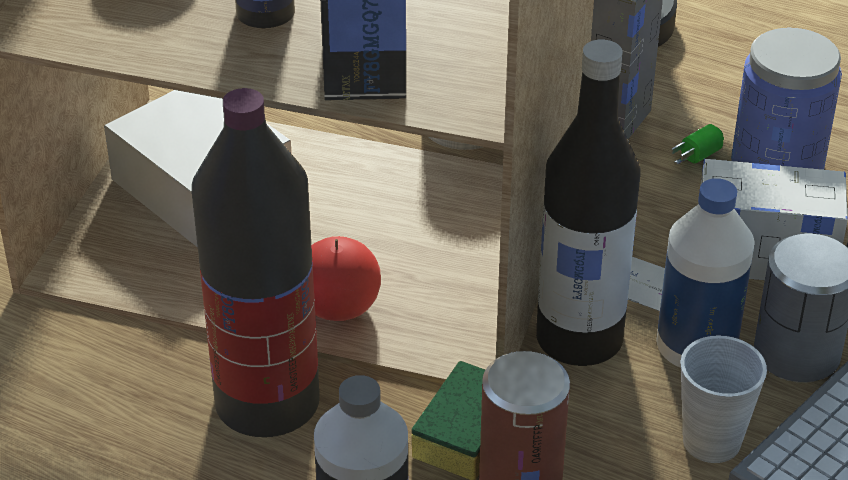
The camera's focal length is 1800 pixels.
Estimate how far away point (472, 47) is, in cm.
142.6
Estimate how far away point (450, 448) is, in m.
1.43
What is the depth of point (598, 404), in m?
1.50
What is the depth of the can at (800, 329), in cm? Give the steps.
Actual size ~ 12.6 cm
Opposite edges: (792, 381), (817, 234)
Size in the image = sqrt((817 - 792)**2 + (381 - 234)**2) = 149 px
Depth = focal length * actual size / size in the image = 1800 * 12.6 / 149 = 152.2 cm
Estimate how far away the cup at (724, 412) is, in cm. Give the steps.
Actual size ~ 10.2 cm
Opposite edges: (724, 336), (724, 461)
Size in the image = 461 - 336 = 125 px
Depth = focal length * actual size / size in the image = 1800 * 10.2 / 125 = 146.9 cm
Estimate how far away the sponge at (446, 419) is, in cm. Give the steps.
Actual size ~ 8.2 cm
Opposite edges: (444, 469), (449, 374)
Size in the image = sqrt((449 - 444)**2 + (469 - 374)**2) = 95 px
Depth = focal length * actual size / size in the image = 1800 * 8.2 / 95 = 155.4 cm
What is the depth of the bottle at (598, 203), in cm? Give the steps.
Actual size ~ 7.4 cm
Opposite edges: (544, 198), (636, 207)
Size in the image = sqrt((636 - 544)**2 + (207 - 198)**2) = 92 px
Depth = focal length * actual size / size in the image = 1800 * 7.4 / 92 = 144.8 cm
